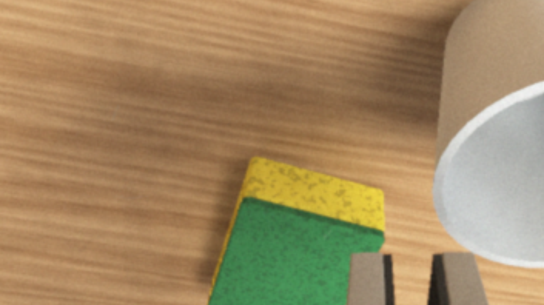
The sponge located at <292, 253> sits 0.26 meters from the camera.
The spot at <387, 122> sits 0.25 meters from the camera.
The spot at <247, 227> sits 0.25 meters from the camera.
